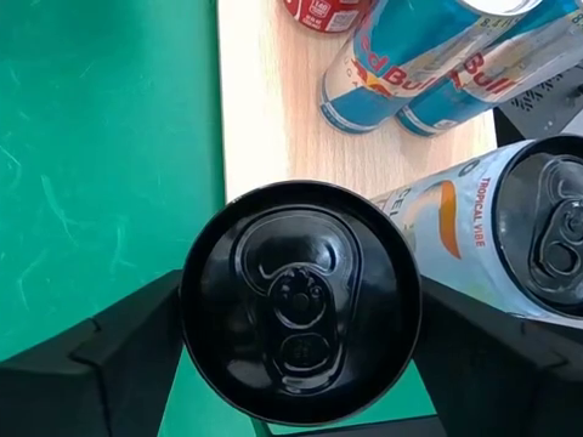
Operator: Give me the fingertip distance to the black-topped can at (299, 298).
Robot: 18 millimetres away.
